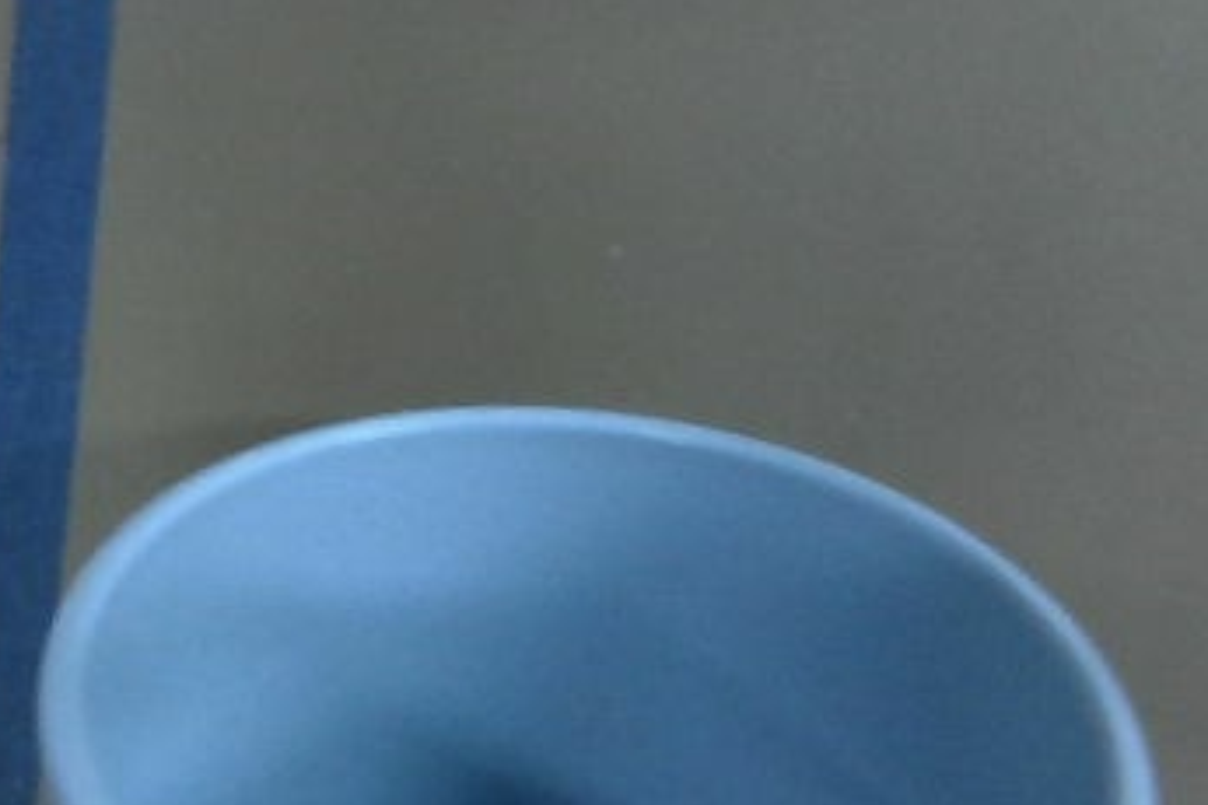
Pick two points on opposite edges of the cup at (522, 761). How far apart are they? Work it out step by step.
Real span: about 10.0 cm
Endpoints: (47, 761), (1146, 761)
Apparent span = 1146 - 47 = 1099 px
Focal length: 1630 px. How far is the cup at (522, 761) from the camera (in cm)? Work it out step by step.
Distance = focal length * real span / apparent span = 1630 * 10.0 / 1099 = 14.8 cm
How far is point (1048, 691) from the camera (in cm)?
15.5
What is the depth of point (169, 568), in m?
0.15
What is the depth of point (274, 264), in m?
0.18
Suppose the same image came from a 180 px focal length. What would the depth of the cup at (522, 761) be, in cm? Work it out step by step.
Distance = focal length * real span / apparent span = 180 * 10.0 / 1099 = 1.6 cm
